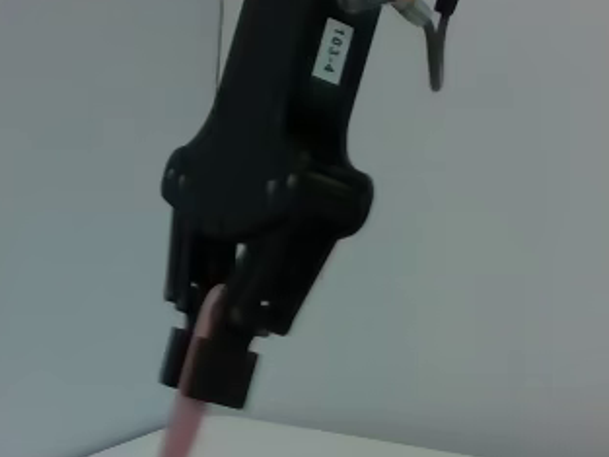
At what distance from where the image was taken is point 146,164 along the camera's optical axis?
0.86 m

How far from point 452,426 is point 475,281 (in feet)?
0.37

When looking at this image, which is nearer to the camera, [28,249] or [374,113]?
[28,249]

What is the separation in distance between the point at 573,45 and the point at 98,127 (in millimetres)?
352

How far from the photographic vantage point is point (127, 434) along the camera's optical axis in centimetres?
86.6

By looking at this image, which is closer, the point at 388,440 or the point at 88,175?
the point at 88,175

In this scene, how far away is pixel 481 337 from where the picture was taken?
91.2 centimetres

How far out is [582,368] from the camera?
0.89m

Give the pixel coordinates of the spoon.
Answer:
(179, 444)

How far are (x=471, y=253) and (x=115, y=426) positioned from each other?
0.30 metres

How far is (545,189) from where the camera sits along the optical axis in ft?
2.95

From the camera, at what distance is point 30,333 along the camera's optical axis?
2.408 ft

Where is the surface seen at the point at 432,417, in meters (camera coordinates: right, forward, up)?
(0.098, 0.923, -0.145)

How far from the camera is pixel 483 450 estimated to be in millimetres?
910

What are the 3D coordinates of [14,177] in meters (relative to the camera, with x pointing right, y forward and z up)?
(-0.175, 0.705, 0.031)

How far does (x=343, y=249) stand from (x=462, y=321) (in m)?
0.11

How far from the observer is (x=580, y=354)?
0.89m

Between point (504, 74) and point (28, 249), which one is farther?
point (504, 74)
